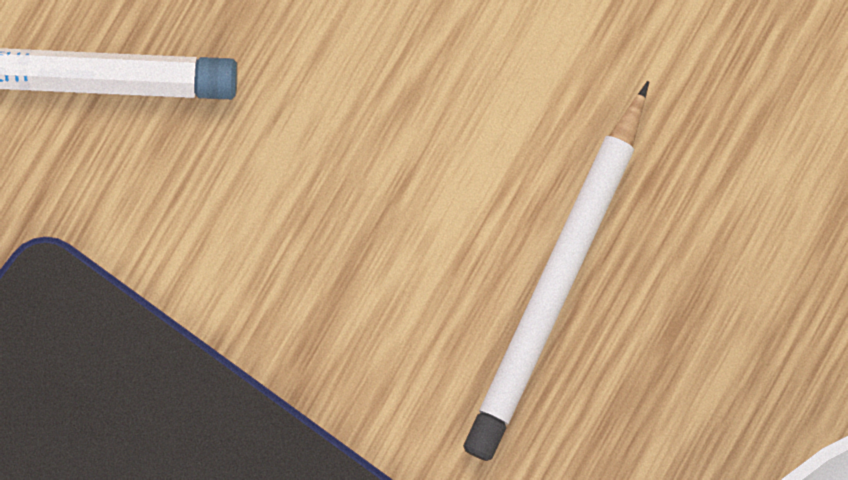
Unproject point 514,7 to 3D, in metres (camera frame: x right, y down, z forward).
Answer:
(0.024, -0.062, 0.916)

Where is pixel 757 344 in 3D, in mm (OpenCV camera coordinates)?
(87, 27, 898)

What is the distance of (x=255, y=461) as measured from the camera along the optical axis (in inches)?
34.84

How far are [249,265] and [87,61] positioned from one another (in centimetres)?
6.8

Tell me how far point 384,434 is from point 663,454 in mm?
72

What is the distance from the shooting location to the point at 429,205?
2.972ft

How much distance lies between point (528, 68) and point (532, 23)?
12 millimetres

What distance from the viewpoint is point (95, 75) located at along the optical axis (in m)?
0.903

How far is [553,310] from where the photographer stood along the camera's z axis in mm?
893

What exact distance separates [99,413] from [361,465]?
6.9cm

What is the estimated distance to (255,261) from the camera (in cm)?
90.3

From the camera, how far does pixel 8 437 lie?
88.6 cm

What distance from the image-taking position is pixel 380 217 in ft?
2.970

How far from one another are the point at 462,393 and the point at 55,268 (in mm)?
111

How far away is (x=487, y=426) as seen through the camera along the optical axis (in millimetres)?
886

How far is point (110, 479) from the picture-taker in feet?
2.901

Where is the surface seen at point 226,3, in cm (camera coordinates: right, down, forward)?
(-5.2, -6.3, 91.7)

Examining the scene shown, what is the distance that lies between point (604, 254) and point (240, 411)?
0.104 metres
